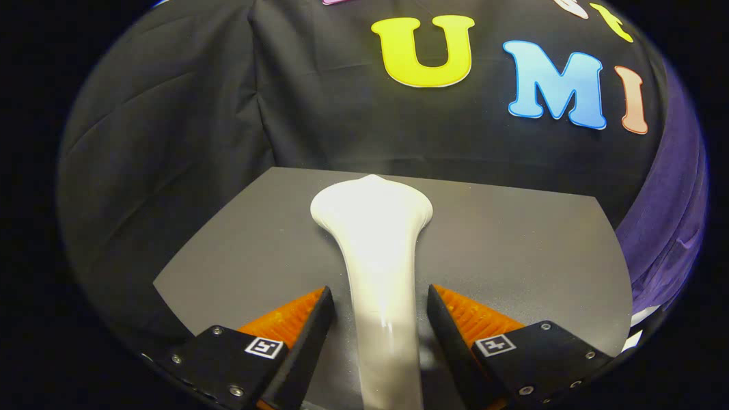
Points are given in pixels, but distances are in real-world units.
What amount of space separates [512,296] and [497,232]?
3.38 inches

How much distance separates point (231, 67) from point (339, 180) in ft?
2.315

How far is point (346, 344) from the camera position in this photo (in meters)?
0.141

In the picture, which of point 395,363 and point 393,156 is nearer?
point 395,363

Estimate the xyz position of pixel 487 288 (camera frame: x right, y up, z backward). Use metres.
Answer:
(0.104, -0.083, -0.159)

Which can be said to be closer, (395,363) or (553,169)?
(395,363)

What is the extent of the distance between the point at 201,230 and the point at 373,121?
23.23 inches

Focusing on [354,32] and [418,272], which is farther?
[354,32]

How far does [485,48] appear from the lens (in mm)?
424

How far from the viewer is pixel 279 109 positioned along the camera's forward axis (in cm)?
70.0

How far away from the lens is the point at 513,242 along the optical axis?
0.190 meters

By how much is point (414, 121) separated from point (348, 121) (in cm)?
21.4

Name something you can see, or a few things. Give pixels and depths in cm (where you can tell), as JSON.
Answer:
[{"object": "white garment steamer", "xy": [375, 245]}, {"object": "grey tabletop", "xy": [516, 245], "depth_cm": 18.5}]

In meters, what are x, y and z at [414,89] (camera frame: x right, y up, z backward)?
(0.145, 0.396, -0.576)

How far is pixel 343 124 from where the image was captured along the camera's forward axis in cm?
69.1

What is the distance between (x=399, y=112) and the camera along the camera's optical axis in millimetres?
630

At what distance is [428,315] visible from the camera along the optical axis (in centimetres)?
14.5

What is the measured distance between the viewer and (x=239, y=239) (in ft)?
0.865
